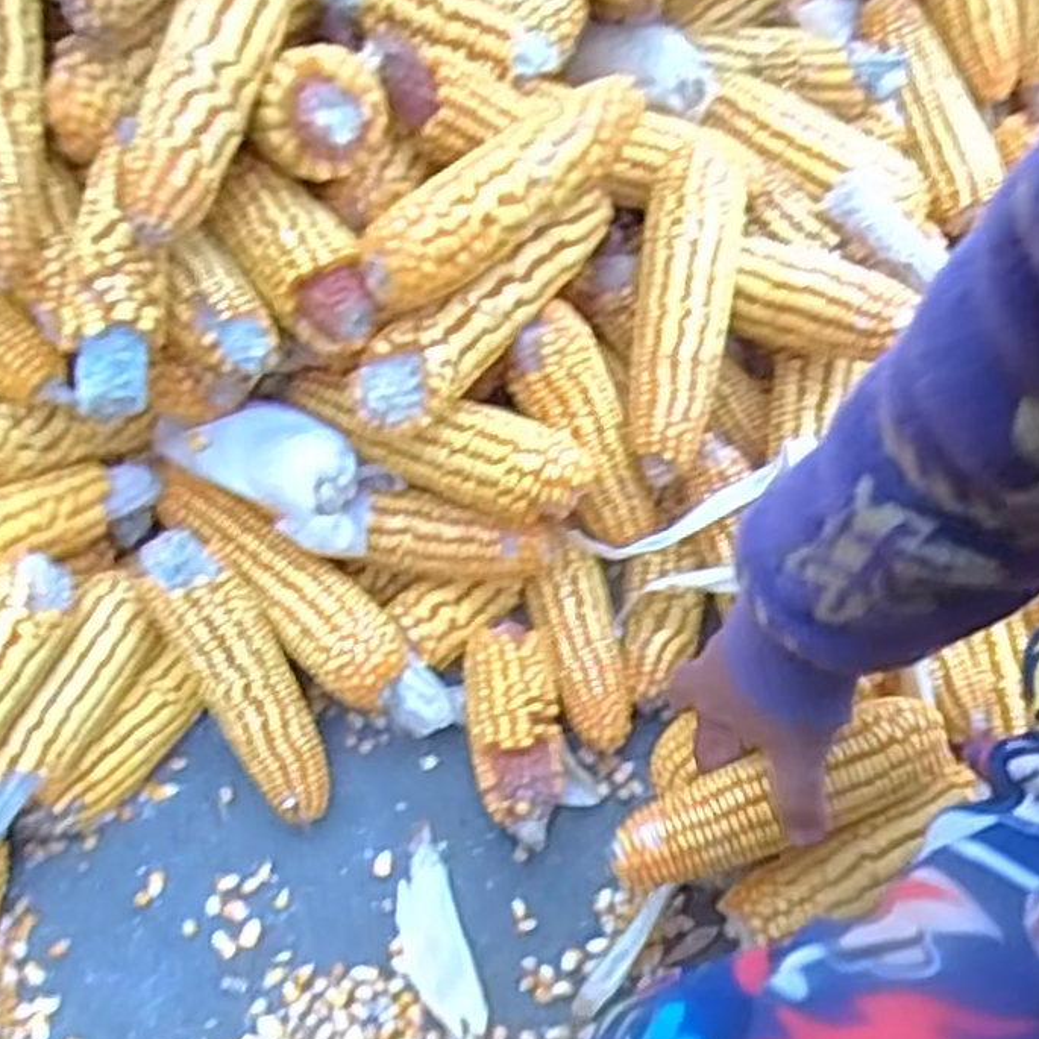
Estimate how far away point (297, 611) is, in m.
0.577
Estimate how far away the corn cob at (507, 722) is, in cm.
60.6
